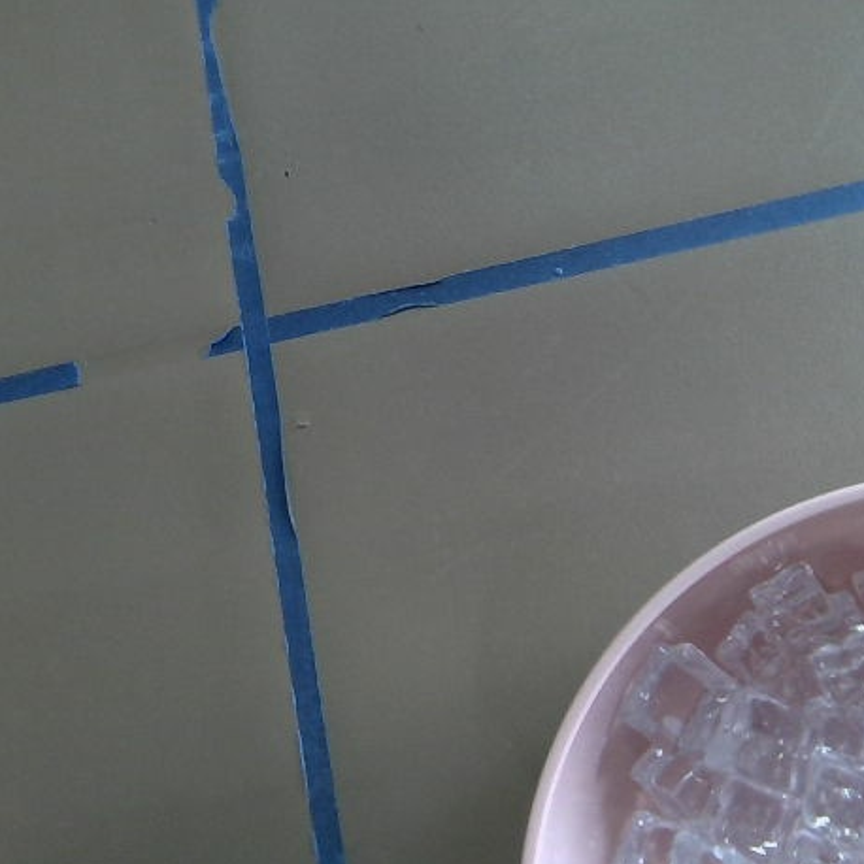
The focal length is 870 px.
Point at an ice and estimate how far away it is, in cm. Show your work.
Position in the image: (680, 676)
Edges: (639, 730), (705, 655)
Apparent size = sqrt((705 - 639)^2 + (730 - 655)^2) = 100 px
Real size ≈ 2.9 cm
Distance from the camera = focal length * real size / apparent size = 870 * 2.9 / 100 = 25.2 cm
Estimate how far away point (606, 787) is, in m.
0.25
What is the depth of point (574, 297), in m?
0.31
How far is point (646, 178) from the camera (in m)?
0.31
